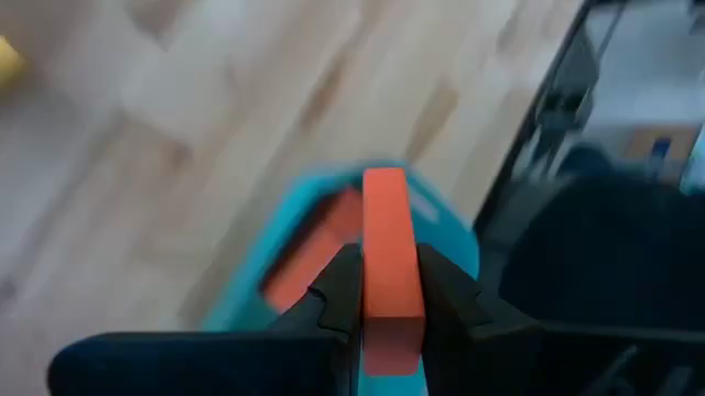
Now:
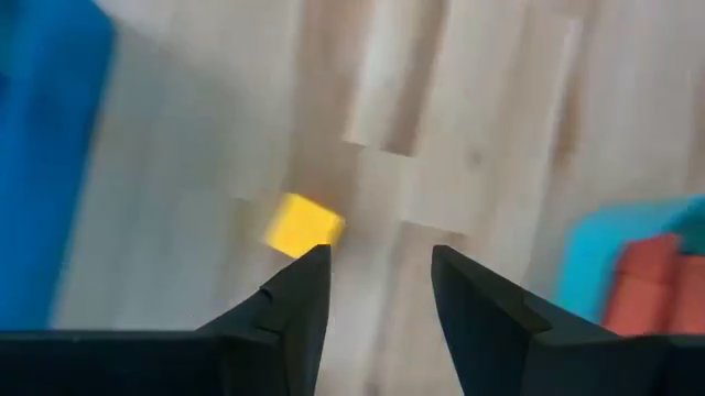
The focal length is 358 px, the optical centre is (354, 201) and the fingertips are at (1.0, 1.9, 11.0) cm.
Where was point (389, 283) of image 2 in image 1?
[81, 167]
